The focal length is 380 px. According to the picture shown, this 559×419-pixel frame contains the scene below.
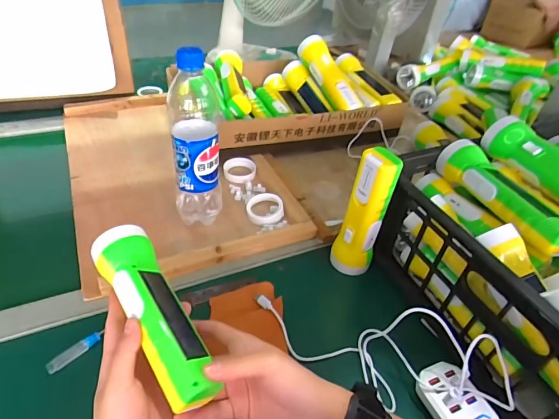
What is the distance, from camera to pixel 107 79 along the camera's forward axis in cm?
71.9

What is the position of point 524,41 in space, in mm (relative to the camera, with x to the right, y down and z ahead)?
(813, -559, 1307)

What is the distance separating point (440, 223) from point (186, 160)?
0.297 metres

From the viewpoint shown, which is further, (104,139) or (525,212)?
(104,139)

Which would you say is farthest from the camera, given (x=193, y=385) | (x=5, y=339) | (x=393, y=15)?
(x=393, y=15)

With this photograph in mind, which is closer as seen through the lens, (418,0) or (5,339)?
(5,339)

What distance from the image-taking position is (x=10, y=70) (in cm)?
67.7

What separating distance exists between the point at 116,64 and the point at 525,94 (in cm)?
82.8

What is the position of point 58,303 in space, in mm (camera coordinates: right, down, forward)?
(-252, 108, 428)

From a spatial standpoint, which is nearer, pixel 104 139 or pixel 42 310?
pixel 42 310

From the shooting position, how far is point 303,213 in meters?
0.556

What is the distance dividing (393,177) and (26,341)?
42.0cm

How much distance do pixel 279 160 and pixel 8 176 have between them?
59.7 centimetres

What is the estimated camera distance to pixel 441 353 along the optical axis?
44.4cm

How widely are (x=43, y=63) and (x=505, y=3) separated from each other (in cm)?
145.5

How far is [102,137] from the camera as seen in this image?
27.03 inches

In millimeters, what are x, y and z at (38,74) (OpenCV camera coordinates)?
(-447, -251, 695)

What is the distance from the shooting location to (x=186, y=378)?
0.278m

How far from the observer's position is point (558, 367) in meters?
0.344

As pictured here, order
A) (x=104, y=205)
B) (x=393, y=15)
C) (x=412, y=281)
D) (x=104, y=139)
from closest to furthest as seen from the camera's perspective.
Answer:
(x=412, y=281) → (x=104, y=205) → (x=104, y=139) → (x=393, y=15)

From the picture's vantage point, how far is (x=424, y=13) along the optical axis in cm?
91.9

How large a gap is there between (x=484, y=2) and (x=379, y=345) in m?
1.429

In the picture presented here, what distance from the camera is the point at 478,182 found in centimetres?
44.6
